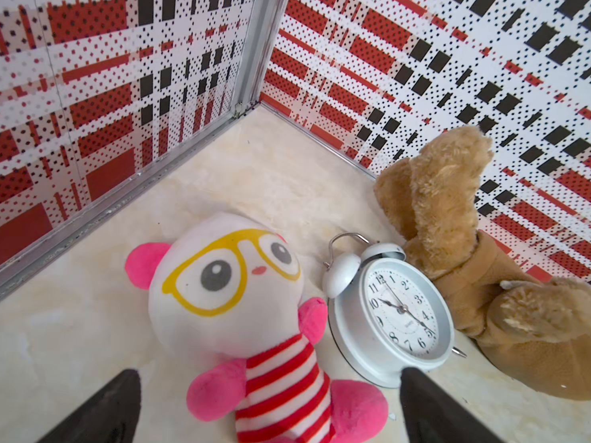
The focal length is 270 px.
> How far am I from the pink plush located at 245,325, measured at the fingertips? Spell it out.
eight centimetres
